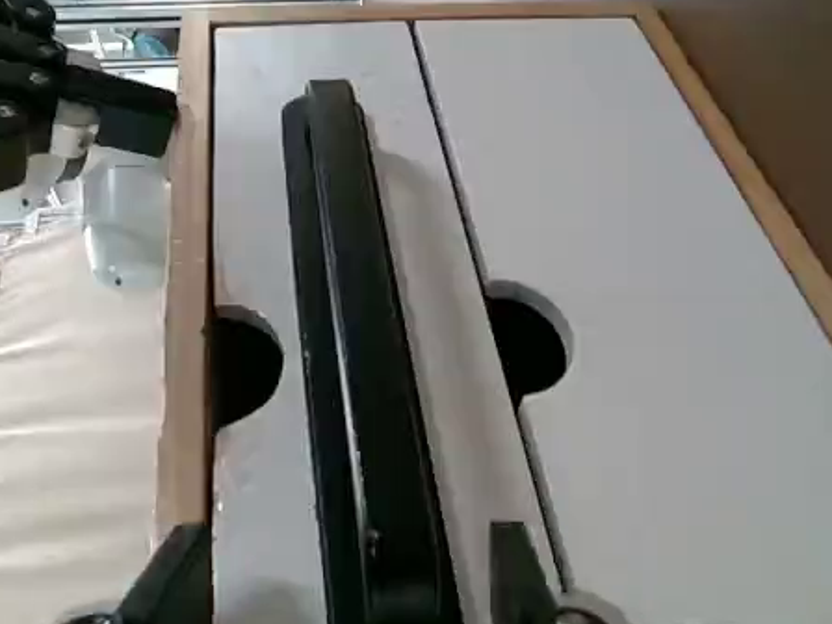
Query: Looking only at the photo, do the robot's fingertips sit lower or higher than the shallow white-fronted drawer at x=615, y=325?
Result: lower
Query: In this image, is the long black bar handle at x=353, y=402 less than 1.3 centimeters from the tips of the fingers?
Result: no
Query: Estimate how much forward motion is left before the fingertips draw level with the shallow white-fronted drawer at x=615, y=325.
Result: roughly 2.4 inches
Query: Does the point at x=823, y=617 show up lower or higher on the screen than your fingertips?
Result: lower
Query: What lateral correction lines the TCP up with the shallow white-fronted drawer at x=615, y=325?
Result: right by 2.9 inches
